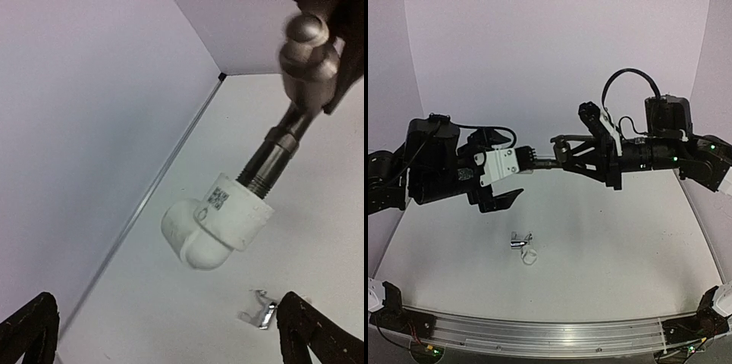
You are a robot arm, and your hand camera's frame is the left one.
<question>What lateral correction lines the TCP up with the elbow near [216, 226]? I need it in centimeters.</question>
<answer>right: 2.2</answer>
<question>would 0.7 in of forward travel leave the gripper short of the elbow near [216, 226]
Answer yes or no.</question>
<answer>yes</answer>
